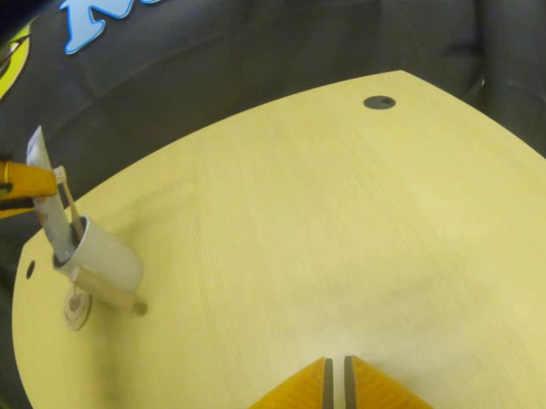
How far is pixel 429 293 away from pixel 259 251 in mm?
176

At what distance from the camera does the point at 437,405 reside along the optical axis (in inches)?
4.79

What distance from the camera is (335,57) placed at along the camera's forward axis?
0.519 m

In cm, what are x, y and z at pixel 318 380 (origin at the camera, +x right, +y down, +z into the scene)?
(1.7, 9.6, 10.5)

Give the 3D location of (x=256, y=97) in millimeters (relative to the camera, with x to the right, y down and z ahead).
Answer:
(-49, -267, 560)

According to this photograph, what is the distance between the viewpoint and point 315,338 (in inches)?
7.88

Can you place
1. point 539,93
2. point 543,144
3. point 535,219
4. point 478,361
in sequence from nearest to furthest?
point 478,361, point 535,219, point 539,93, point 543,144

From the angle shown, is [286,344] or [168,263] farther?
[168,263]

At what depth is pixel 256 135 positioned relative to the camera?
46.3cm

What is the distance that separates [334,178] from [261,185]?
98mm

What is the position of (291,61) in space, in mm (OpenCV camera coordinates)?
(19, -350, 514)

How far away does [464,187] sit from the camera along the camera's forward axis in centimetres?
25.4

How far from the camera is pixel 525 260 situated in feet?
0.557

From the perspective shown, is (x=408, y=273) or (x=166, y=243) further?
(x=166, y=243)

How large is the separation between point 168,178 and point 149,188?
0.147 feet

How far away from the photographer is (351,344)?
0.186 metres

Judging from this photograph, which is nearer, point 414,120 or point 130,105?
point 414,120

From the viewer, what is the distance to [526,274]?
0.528ft

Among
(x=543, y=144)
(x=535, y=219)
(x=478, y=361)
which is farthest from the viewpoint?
(x=543, y=144)

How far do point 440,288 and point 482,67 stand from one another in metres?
0.662

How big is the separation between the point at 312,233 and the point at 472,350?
200mm

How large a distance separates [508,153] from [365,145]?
0.686 feet

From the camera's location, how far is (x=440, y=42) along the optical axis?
1.476ft
